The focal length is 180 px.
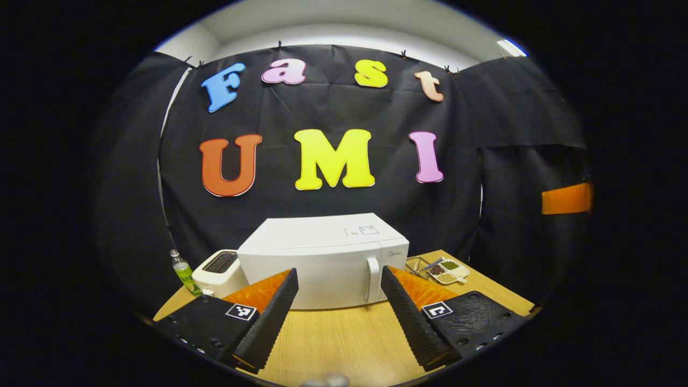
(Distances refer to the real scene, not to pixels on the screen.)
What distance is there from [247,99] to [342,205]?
0.72m

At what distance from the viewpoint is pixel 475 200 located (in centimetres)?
77.8

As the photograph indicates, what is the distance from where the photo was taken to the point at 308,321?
331 mm

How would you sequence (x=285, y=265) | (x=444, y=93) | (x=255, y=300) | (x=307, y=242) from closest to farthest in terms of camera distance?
(x=255, y=300)
(x=285, y=265)
(x=307, y=242)
(x=444, y=93)

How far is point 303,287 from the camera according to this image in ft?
1.13

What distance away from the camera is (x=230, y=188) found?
59.9 centimetres

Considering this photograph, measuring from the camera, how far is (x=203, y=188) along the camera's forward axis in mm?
552

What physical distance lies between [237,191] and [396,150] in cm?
73.0

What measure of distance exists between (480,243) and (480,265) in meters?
0.16

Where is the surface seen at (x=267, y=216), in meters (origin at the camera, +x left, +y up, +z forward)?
(0.310, -0.098, 0.658)

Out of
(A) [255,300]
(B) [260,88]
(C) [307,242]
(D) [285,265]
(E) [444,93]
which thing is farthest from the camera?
(E) [444,93]

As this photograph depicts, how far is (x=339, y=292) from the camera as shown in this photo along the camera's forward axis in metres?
0.36

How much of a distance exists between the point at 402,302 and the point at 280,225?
463mm

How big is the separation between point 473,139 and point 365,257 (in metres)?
0.99

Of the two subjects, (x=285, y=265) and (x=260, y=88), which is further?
(x=260, y=88)

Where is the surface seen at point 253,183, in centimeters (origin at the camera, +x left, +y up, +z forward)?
(36.4, 6.0, 63.4)

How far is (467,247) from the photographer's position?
802mm

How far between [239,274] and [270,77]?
916 millimetres

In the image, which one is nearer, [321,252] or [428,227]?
[321,252]

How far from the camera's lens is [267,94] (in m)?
0.60

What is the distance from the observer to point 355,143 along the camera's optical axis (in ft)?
2.35

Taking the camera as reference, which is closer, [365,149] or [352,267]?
[352,267]

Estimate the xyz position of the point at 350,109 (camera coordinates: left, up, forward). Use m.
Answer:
(-0.035, 0.444, 0.691)
